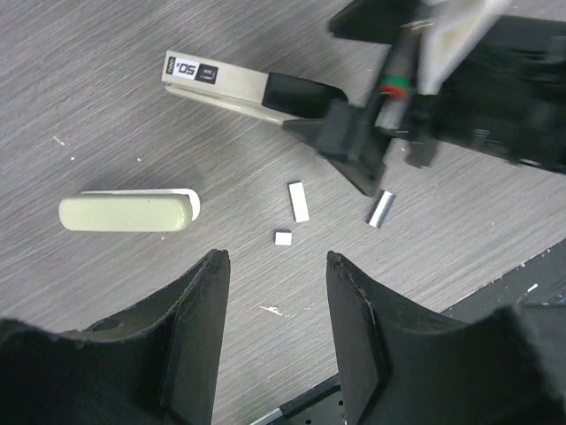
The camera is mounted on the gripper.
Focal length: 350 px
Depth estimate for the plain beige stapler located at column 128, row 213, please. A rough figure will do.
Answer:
27 centimeters.
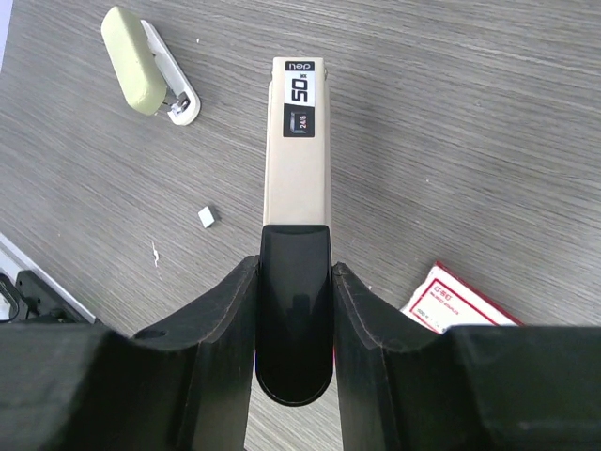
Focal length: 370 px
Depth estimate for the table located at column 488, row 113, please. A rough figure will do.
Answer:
21 centimeters.
